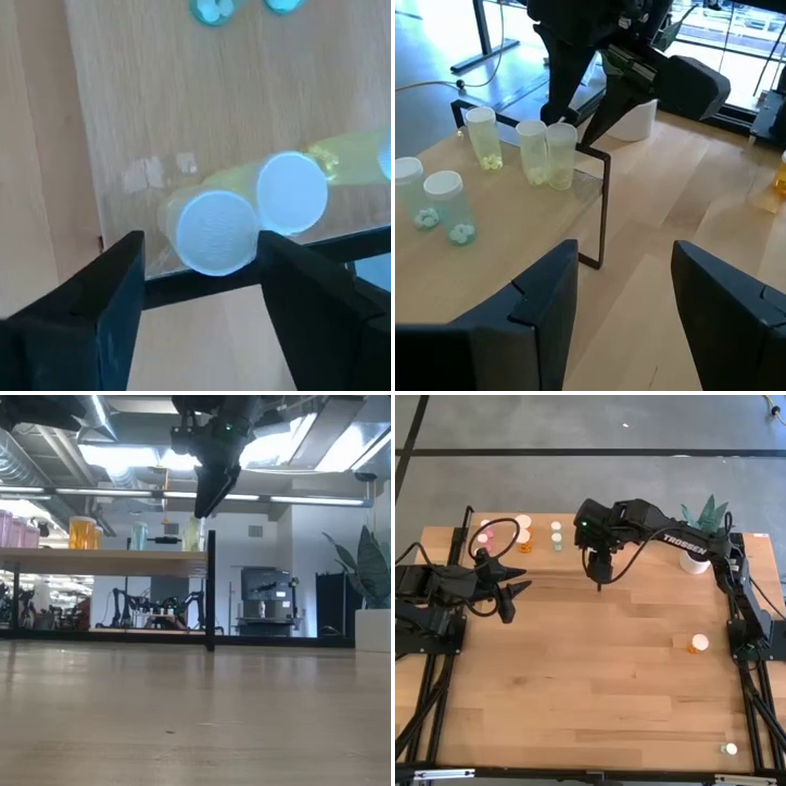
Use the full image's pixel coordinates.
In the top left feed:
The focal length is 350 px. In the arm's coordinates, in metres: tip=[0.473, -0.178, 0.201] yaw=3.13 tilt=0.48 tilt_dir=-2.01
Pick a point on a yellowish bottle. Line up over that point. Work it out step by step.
Yellowish bottle: at (215, 230)
Where the gripper would land: (197, 254)
Gap right in the picture ≈ 0.005 m
Gap up in the picture ≈ 0.008 m
Picture right, in the arm's axes = (cos(yaw), sin(yaw)) = (cos(3.13), sin(3.13)) = (-1.000, 0.012)
Picture up, in the arm's axes = (-sin(yaw), cos(yaw)) = (-0.012, -1.000)
Move = gap right × picture right + gap up × picture up = 0.005 × (-1.000, 0.012) + 0.008 × (-0.012, -1.000) = (-0.005, -0.008) m
Target = tip + move = (0.473, -0.178) + (-0.005, -0.008) = (0.468, -0.186) m
Distance to move = √((-0.005)² + (-0.008)²) = 0.009 m
Already lined up (within 0.02 m)? 0.009 < 0.02, so yes
